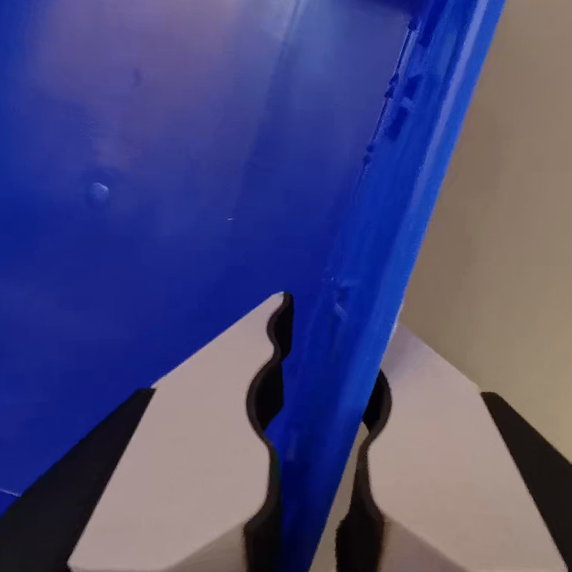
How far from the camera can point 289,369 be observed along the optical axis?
182 mm

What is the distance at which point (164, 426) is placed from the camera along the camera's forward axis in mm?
85

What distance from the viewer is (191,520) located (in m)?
0.067

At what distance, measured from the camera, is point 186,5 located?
0.599 ft

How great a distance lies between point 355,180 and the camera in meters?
0.177

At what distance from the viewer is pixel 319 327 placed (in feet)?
0.486

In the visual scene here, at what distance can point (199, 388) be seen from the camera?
9.4 centimetres

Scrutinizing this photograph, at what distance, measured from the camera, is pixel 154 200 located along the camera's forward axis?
186 mm

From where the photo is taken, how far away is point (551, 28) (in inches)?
6.87
